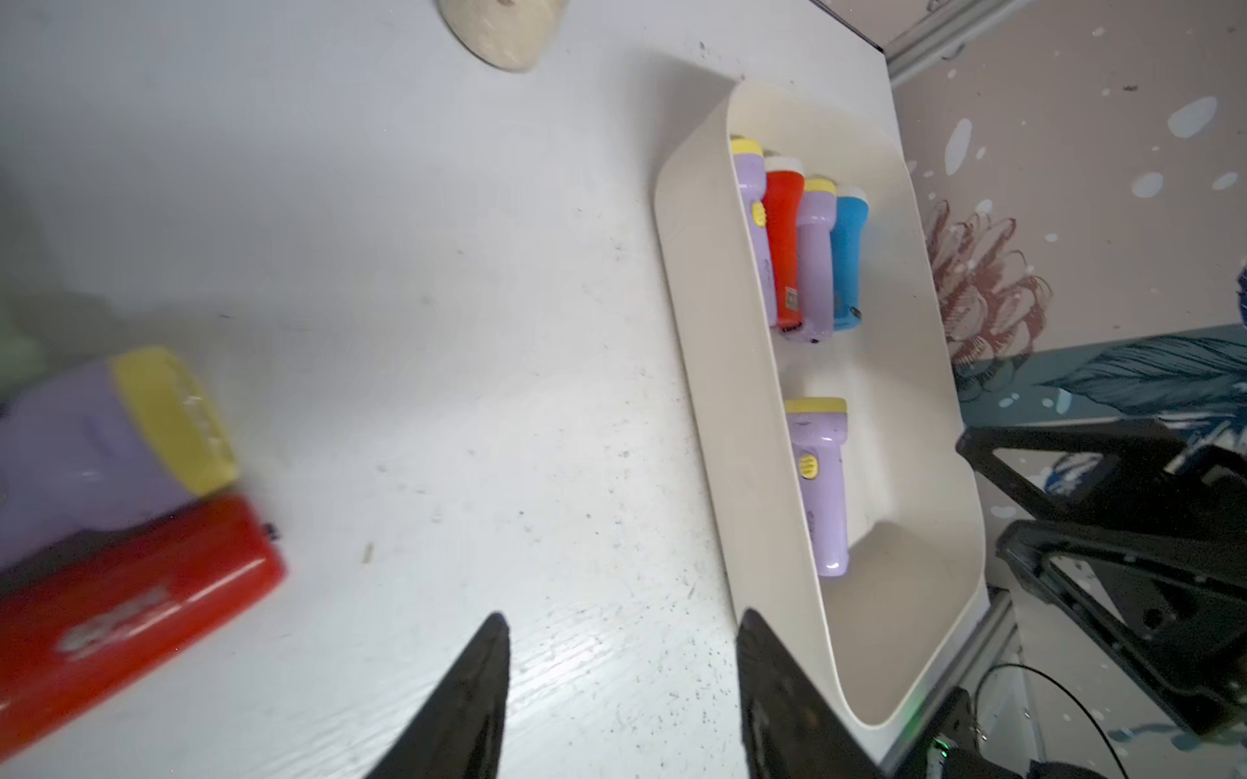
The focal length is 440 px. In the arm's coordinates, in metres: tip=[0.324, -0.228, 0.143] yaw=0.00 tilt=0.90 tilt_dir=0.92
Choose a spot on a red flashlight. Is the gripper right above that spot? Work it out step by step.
Red flashlight: at (129, 606)
Spot straight below the gripper: (442, 551)
Gap right in the image ≈ -0.090 m
Gap up in the image ≈ 0.000 m
Image right, in the arm's axes = (cos(yaw), sin(yaw)) = (cos(0.00), sin(0.00)) = (1.000, 0.000)
Image up, in the arm's axes = (-sin(yaw), cos(yaw)) = (0.000, 1.000)
Move = gap right × image right + gap up × image up = -0.090 × (1.000, 0.000) + 0.000 × (0.000, 1.000) = (-0.090, 0.000) m
Goal = tip + move = (0.324, -0.228) + (-0.090, 0.000) = (0.234, -0.228) m
Length of the move = √((-0.090)² + 0.000²) = 0.090 m
Lined up (within 0.02 m)? 0.090 ≥ 0.02, so no
